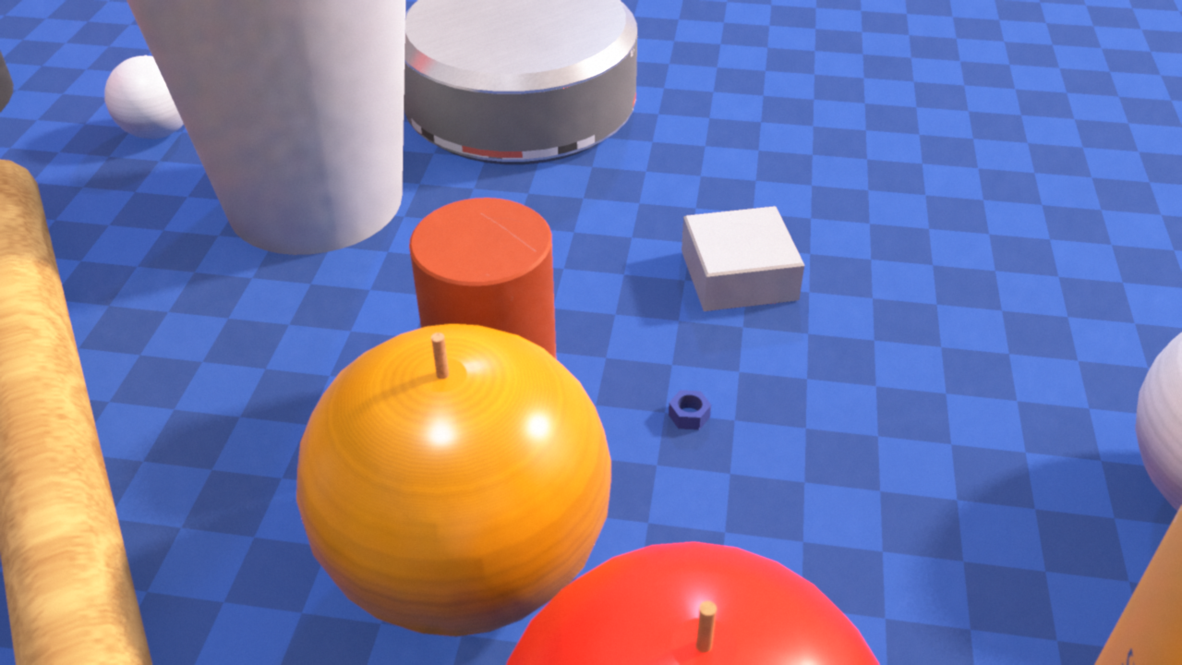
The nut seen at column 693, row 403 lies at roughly 11.8 in from the camera.
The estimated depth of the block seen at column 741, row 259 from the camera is 12.8 in.
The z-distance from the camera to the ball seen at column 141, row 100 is 15.0 in.
